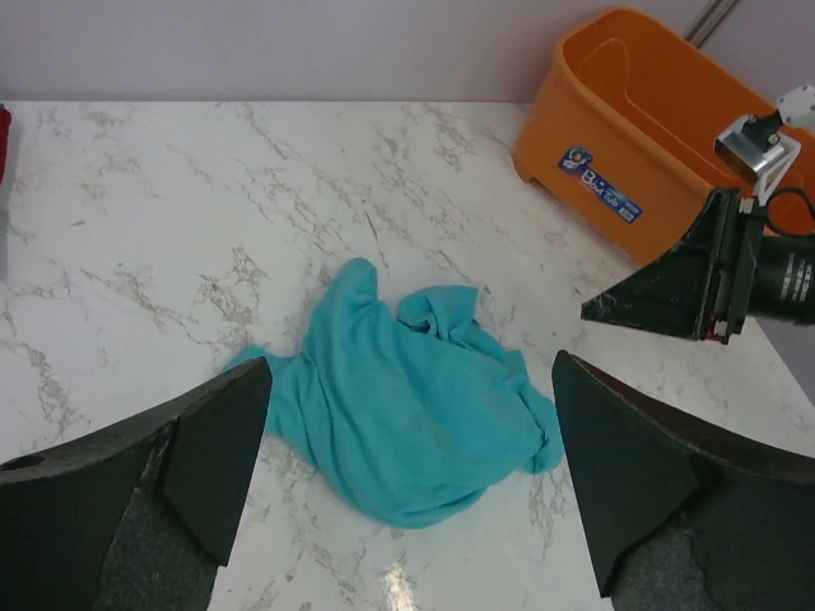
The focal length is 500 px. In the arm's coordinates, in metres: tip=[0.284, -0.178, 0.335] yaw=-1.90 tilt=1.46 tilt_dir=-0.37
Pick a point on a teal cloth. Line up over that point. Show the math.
Teal cloth: at (411, 407)
Going straight down, the gripper lands at: (299, 533)
Error right in the image ≈ 0.083 m
Error up in the image ≈ 0.102 m
Image right, in the arm's axes = (cos(yaw), sin(yaw)) = (cos(-1.90), sin(-1.90)) = (-0.323, -0.946)
Image up, in the arm's axes = (-sin(yaw), cos(yaw)) = (0.946, -0.323)
Move = error right · image right + error up · image up = 0.083 · (-0.323, -0.946) + 0.102 · (0.946, -0.323) = (0.070, -0.111) m
New position = tip + move = (0.284, -0.178) + (0.070, -0.111) = (0.354, -0.289) m
Length of the move = √(0.070² + (-0.111)²) = 0.131 m
Lined up to begin with (within 0.02 m)? 0.131 ≥ 0.02, so no
